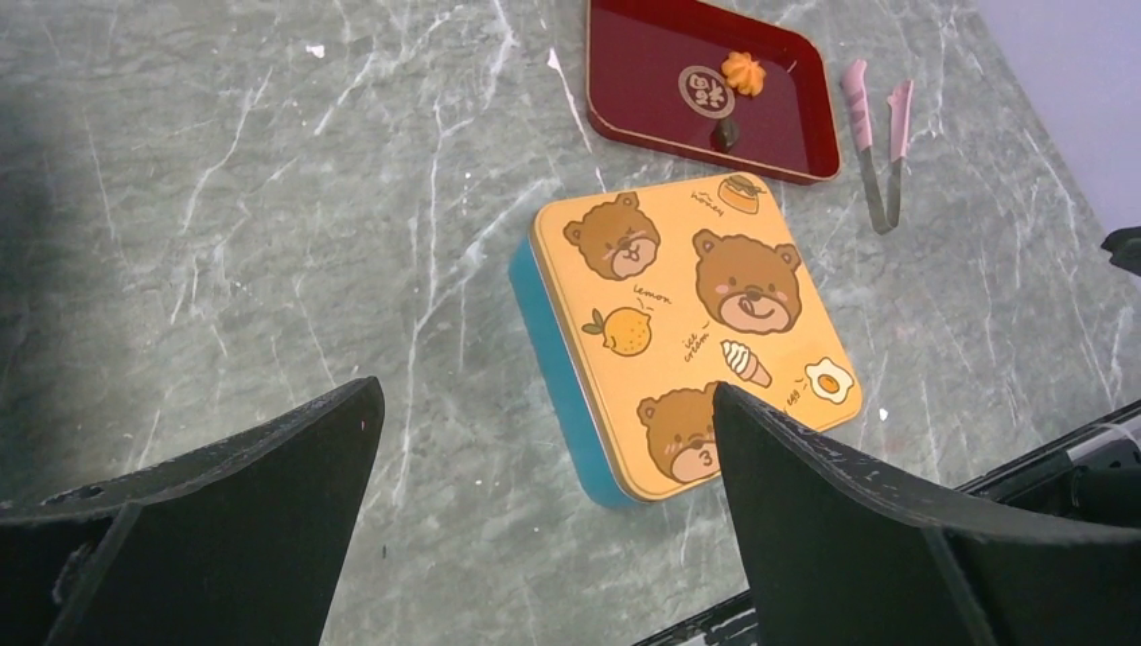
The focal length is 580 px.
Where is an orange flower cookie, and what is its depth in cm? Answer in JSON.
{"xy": [743, 70], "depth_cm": 51.7}
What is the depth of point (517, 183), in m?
0.420
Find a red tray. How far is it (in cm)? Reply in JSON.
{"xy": [659, 39], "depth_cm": 51.3}
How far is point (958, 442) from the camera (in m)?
0.475
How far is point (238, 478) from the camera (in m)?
0.085
